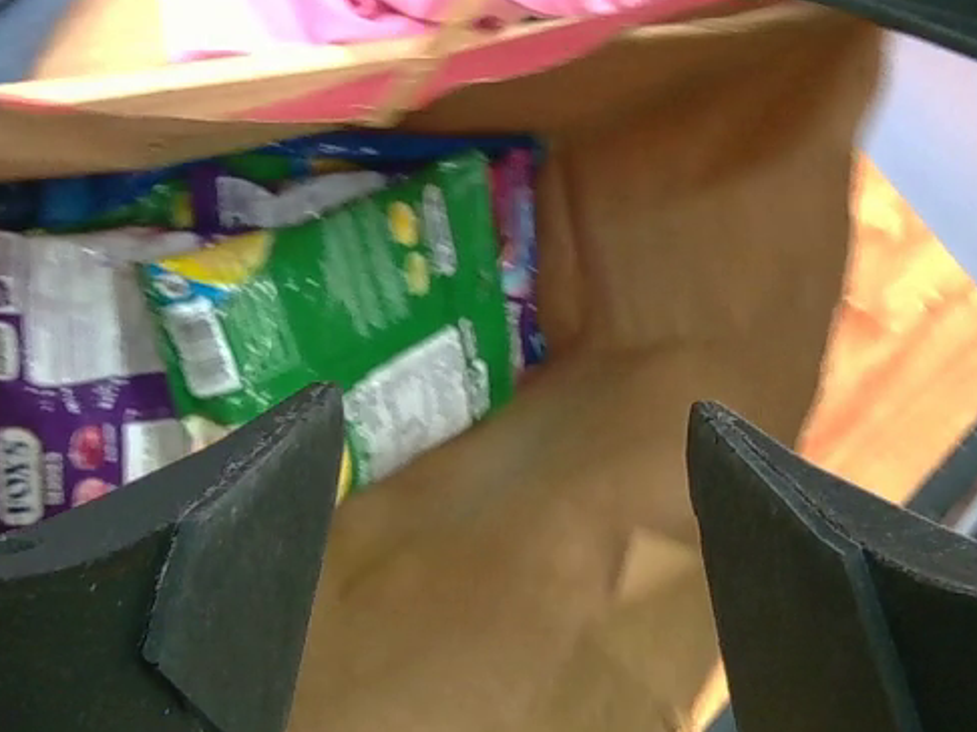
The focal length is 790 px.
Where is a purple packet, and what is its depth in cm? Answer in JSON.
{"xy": [47, 393], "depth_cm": 28.6}
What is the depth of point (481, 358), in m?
0.40
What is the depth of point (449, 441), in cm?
39.2
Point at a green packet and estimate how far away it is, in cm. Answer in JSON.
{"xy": [372, 298], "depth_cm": 34.5}
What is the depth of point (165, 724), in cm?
7.6
